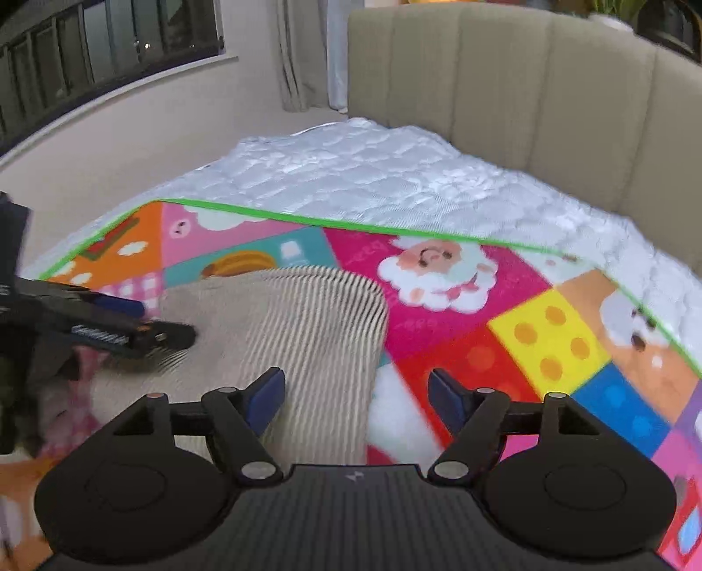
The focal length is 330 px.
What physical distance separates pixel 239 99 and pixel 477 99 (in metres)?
1.22

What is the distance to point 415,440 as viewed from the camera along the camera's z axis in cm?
21.0

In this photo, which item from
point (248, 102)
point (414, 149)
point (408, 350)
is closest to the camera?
point (408, 350)

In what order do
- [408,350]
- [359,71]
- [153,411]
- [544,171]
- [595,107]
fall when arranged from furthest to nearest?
[359,71], [544,171], [595,107], [408,350], [153,411]

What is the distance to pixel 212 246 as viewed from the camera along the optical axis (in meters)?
0.34

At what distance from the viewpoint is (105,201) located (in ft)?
3.52

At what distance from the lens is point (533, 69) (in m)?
0.39

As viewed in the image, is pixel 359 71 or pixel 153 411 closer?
pixel 153 411

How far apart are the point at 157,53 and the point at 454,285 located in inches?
61.04

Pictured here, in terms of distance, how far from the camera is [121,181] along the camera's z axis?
3.567ft

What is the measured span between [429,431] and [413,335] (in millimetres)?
85

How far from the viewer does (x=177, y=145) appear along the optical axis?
1185 millimetres

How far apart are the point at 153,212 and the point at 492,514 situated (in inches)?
17.64

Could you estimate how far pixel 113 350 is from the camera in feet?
0.49

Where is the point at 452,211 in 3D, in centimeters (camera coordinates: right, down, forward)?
(12.7, -11.9, 41.5)

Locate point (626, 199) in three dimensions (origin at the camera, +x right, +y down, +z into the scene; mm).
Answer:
(425, -162, 370)

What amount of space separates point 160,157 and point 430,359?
1.46m

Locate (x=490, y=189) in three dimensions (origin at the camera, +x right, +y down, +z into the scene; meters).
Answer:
(0.207, -0.174, 0.462)

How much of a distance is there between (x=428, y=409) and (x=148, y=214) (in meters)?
0.39

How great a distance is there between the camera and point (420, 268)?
1.065 feet

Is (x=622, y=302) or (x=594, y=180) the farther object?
(x=594, y=180)

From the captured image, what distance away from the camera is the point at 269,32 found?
112.8cm

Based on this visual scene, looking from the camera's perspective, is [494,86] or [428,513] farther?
[494,86]
